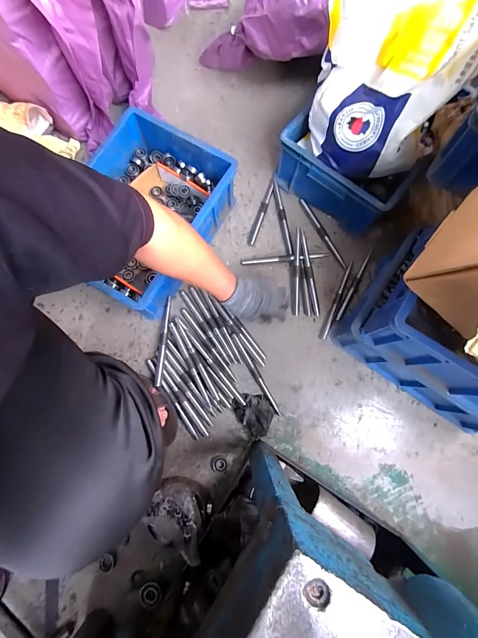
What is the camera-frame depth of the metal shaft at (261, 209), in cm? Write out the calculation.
Edge pixels: (273, 181), (248, 246)
Real span across the view ≈ 18.4 cm
Span in pixels = √((273 - 248)² + (246 - 181)²) = 70 px
Focal length ≈ 300 px
Distance = focal length · real span / span in pixels = 300 · 18.4 / 70 = 78.9 cm
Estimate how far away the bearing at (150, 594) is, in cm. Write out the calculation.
Edge pixels: (150, 581), (150, 608)
Real span across the view ≈ 5.5 cm
Span in pixels = 608 - 581 = 27 px
Distance = focal length · real span / span in pixels = 300 · 5.5 / 27 = 61.1 cm
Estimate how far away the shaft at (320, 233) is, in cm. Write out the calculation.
Edge pixels: (300, 198), (345, 269)
Real span across the view ≈ 21.9 cm
Span in pixels = √((345 - 300)² + (269 - 198)²) = 84 px
Distance = focal length · real span / span in pixels = 300 · 21.9 / 84 = 78.2 cm
